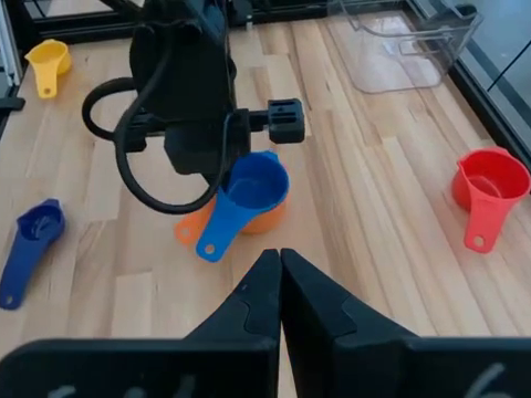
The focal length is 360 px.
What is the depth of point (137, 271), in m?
0.42
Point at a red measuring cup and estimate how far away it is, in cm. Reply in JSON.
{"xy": [492, 178], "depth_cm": 45.7}
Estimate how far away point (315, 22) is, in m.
0.69
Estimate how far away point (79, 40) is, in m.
0.68
